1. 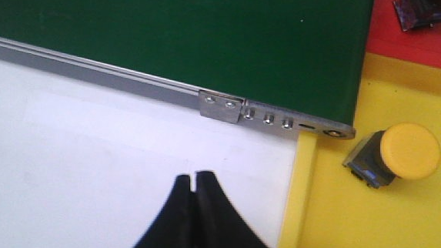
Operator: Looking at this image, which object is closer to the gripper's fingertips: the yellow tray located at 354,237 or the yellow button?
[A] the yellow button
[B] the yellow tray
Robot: A
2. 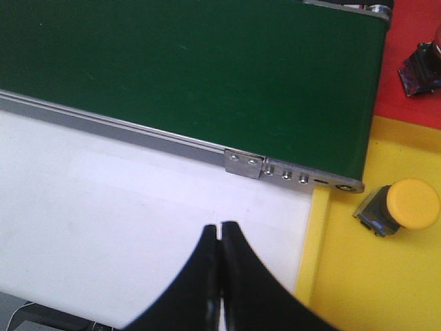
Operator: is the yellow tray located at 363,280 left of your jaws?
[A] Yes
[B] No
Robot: B
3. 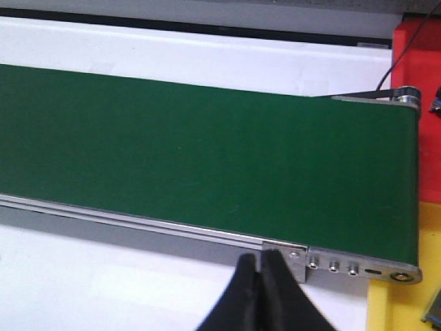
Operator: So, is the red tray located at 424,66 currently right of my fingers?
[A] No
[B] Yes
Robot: B
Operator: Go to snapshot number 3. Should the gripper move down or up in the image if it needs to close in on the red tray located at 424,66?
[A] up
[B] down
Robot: A
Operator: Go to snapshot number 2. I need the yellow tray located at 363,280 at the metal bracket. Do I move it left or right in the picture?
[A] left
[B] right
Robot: A
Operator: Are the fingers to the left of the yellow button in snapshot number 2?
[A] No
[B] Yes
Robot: B
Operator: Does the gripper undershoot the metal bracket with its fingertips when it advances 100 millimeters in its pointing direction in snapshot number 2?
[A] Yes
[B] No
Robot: A
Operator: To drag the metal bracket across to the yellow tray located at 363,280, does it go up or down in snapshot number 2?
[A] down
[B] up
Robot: A
